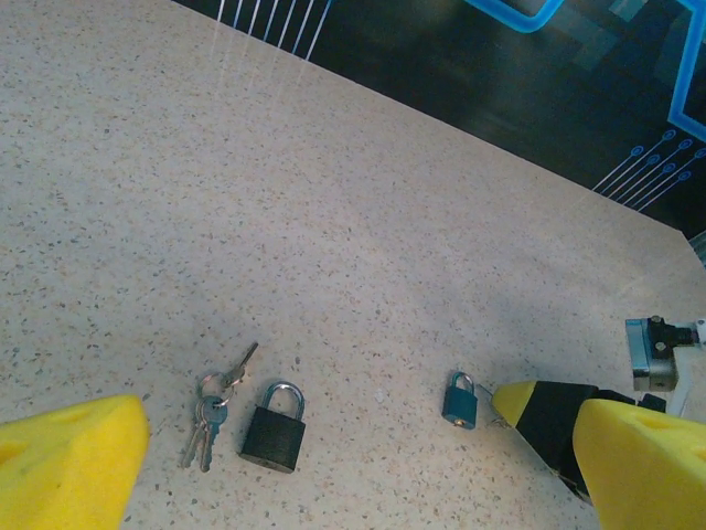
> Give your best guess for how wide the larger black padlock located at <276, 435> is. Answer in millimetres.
30
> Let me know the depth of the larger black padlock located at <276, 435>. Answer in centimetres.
24.6
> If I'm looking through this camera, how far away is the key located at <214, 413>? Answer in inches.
9.6
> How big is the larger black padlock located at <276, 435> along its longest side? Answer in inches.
2.1
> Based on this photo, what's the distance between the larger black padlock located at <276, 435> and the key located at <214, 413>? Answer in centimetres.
3.8
